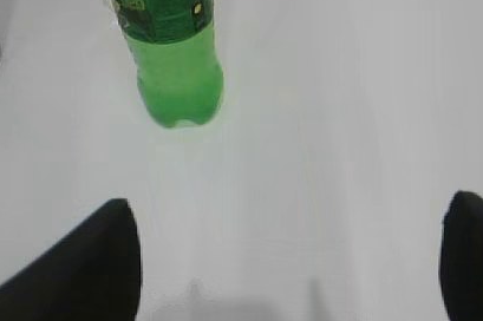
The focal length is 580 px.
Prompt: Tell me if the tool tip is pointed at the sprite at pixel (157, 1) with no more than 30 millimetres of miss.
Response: no

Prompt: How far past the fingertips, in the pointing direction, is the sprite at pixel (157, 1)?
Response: 20.3 centimetres

